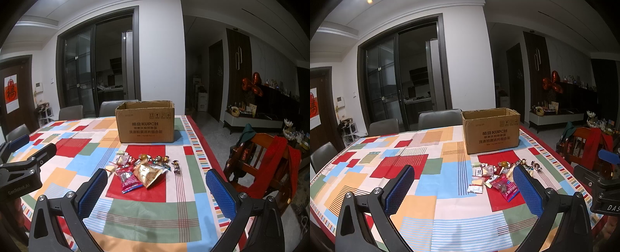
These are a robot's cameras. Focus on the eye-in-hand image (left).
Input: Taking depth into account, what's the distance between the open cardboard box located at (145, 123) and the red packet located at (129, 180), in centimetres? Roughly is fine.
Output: 24 centimetres
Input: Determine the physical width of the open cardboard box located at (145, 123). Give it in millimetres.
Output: 231 millimetres
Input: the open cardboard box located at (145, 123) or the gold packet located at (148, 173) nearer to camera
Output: the gold packet
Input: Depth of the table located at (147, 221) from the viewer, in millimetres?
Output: 208 millimetres
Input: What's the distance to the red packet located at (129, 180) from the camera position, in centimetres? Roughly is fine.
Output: 30 centimetres
